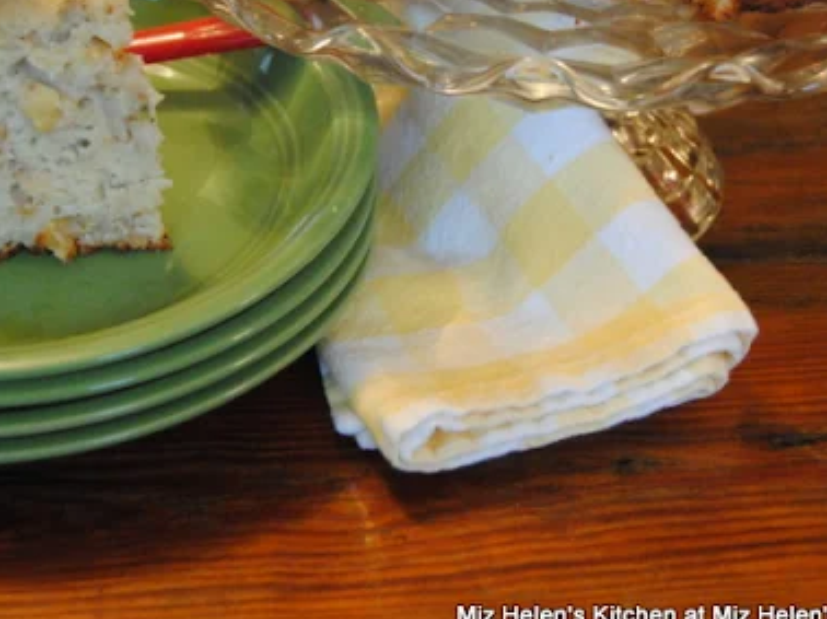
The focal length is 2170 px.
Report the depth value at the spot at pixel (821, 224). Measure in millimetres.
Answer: 676 mm
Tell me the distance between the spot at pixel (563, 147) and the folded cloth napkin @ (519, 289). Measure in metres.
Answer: 0.049 m
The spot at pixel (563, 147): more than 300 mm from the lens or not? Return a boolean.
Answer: true
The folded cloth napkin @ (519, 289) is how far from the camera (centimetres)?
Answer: 62.3 cm
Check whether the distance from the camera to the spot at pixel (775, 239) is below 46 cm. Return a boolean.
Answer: false
